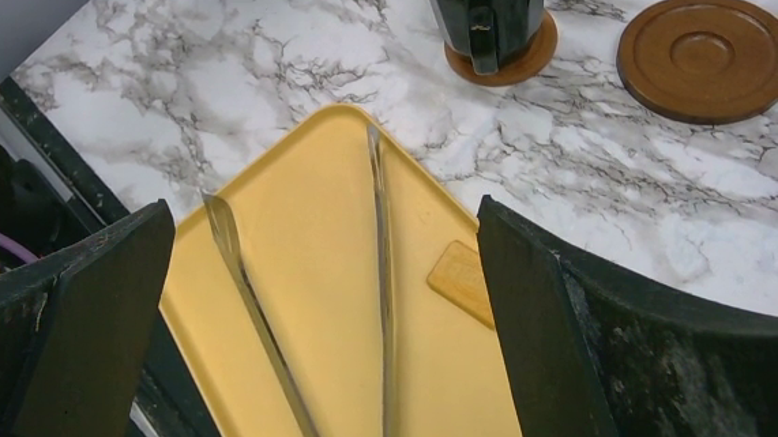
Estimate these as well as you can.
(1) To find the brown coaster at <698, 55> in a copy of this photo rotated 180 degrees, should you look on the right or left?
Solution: left
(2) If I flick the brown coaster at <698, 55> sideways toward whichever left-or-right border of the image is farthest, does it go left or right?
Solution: left
